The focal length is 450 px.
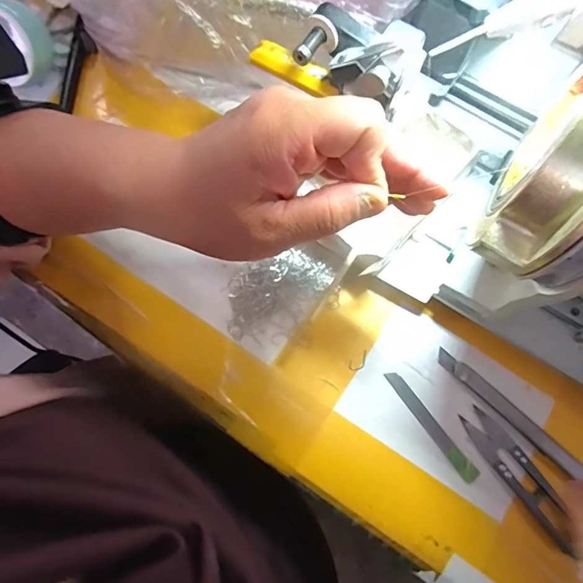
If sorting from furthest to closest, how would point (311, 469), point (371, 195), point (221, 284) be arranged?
point (221, 284) → point (311, 469) → point (371, 195)

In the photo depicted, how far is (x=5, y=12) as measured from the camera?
326 millimetres

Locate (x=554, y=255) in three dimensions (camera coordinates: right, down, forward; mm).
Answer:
(97, -13, 165)

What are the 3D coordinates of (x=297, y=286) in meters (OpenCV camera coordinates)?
(0.004, -0.004, 0.312)

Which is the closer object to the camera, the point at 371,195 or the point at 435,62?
the point at 371,195

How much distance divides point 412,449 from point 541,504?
83 mm

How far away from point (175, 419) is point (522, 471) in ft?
0.971

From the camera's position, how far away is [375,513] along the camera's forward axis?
27.6 centimetres

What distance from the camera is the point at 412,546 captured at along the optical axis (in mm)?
272

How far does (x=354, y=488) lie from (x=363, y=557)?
0.187 meters

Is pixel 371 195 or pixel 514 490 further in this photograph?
pixel 514 490

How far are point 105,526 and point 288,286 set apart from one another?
17.7 cm

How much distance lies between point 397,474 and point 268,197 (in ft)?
0.658

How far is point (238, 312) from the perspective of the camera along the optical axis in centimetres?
30.9

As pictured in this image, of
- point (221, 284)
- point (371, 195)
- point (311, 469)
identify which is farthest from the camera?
point (221, 284)

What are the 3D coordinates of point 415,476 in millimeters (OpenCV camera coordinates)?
(78, 116, 284)

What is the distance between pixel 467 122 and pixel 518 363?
182 millimetres

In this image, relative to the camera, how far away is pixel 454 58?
0.293m

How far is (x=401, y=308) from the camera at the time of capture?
1.026 ft

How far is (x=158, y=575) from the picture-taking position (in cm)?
19.1

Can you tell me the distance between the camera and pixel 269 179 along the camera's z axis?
16.7 centimetres

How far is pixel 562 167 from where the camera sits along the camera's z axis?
0.154 meters

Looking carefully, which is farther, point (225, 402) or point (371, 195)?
point (225, 402)
